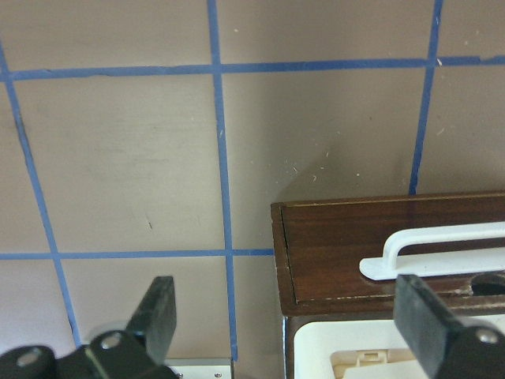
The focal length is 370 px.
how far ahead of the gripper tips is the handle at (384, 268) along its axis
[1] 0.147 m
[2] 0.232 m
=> 1
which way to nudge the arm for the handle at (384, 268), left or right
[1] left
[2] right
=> 2
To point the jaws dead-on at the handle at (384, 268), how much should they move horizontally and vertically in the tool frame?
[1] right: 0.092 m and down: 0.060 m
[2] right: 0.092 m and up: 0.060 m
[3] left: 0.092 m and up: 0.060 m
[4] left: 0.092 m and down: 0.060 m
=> 1
